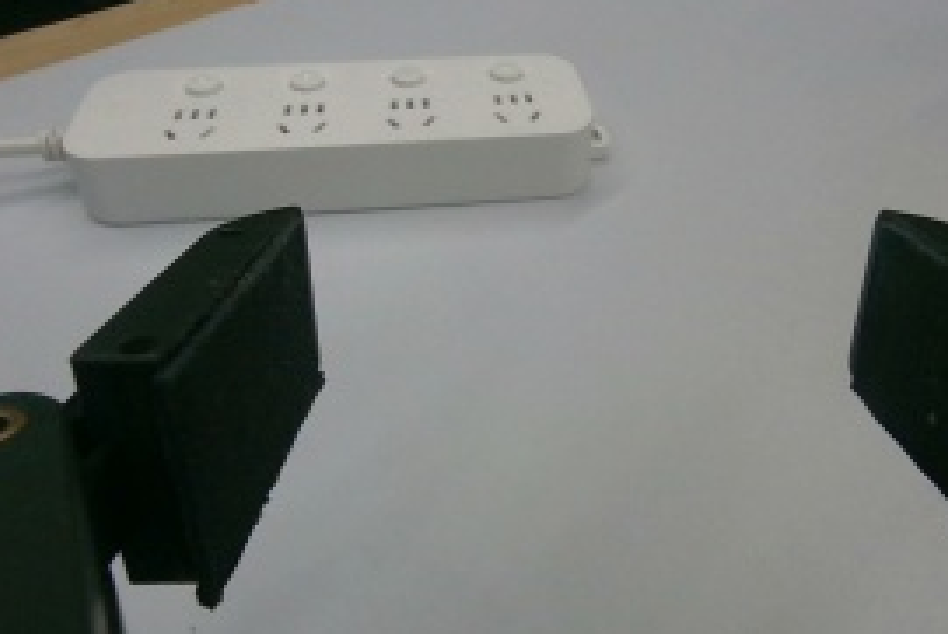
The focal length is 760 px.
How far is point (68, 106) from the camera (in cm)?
35.9
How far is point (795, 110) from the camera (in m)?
0.38
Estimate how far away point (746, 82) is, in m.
0.40
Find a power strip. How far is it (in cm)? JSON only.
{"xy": [229, 141], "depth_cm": 28.5}
